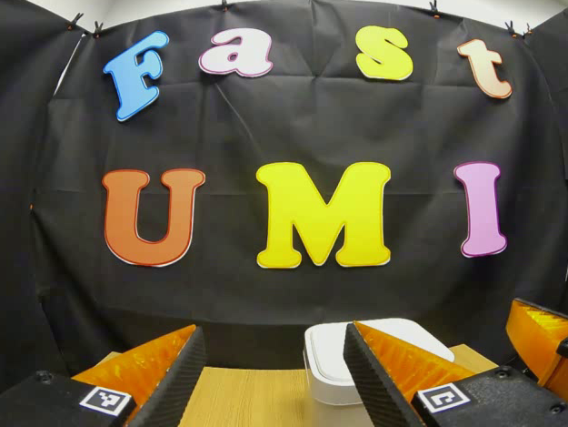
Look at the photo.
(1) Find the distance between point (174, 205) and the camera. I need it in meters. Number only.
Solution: 0.666
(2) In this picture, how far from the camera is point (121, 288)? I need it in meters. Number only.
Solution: 0.654
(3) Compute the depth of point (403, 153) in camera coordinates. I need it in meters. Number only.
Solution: 0.684
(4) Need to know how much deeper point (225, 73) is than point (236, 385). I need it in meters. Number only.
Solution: 0.126
